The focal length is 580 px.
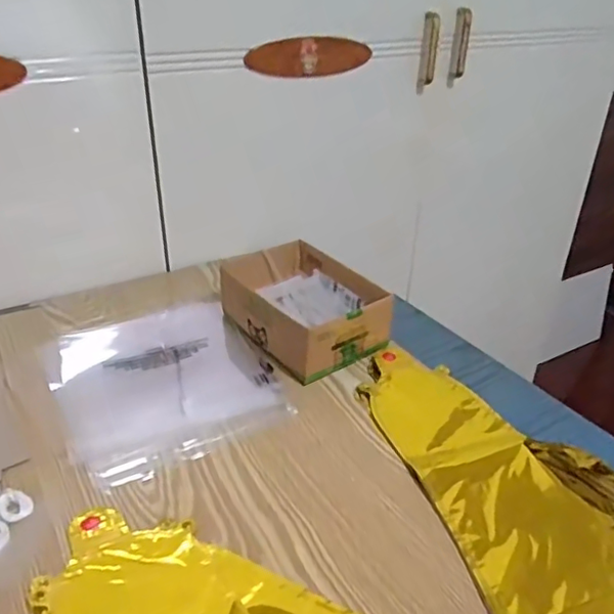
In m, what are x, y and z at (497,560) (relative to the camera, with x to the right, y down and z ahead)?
(0.142, 0.189, 0.433)

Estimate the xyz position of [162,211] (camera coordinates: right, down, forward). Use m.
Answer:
(-0.200, -0.132, 0.804)

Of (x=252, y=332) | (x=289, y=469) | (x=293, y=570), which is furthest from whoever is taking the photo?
(x=252, y=332)

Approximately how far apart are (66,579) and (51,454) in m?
0.138

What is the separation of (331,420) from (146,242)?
40.7 centimetres

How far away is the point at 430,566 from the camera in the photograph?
17.04 inches

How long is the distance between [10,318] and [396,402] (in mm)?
477

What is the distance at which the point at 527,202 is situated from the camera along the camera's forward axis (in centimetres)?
145.6

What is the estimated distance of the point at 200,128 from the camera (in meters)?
0.793

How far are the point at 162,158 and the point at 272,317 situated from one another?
0.299 meters

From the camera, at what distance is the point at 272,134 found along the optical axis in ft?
2.837

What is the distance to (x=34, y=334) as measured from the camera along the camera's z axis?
687mm

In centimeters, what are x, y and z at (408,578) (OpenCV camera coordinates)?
(7.4, 19.9, 42.5)

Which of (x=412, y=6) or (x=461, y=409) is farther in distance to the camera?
(x=412, y=6)

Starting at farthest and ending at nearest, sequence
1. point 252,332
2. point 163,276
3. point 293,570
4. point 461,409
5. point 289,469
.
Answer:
point 163,276 → point 252,332 → point 461,409 → point 289,469 → point 293,570

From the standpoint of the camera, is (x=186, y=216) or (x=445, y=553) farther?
(x=186, y=216)

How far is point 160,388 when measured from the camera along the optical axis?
605 millimetres

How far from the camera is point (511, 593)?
0.411 metres

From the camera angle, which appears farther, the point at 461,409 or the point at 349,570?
the point at 461,409

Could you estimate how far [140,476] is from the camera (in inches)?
19.82

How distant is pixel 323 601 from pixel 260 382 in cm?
25.6

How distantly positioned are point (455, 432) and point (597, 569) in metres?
0.160

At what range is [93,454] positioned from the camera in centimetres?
52.4
